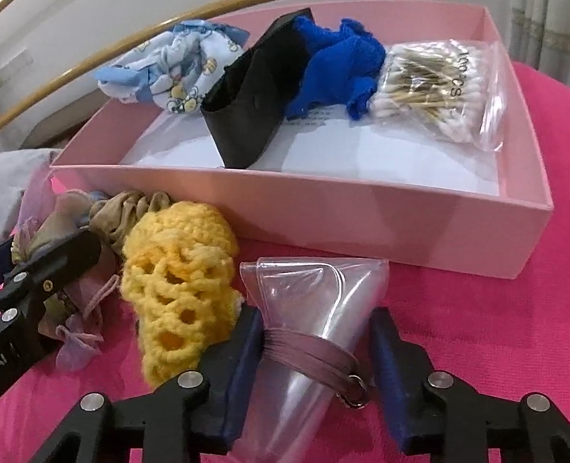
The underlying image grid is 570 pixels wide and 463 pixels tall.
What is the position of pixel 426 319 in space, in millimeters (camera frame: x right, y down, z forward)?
(54, 34, 118)

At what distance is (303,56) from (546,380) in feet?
0.74

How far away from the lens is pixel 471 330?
4.32 inches

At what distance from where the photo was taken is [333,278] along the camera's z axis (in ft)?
0.37

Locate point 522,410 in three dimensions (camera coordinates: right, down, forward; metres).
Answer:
(0.055, 0.042, 0.056)

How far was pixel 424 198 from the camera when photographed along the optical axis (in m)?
0.10

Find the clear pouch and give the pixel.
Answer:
(311, 317)

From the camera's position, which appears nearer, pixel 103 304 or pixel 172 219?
pixel 172 219

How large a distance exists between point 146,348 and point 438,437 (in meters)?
0.09

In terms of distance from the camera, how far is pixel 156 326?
9.6 cm

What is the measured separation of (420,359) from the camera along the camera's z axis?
0.265 feet

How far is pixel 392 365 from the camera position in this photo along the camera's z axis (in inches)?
3.16

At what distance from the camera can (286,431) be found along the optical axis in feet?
0.28

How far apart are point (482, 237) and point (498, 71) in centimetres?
12.4

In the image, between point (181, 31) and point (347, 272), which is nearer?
point (347, 272)

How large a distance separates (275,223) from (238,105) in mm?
68

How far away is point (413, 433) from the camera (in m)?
0.06

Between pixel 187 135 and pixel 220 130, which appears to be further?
pixel 187 135
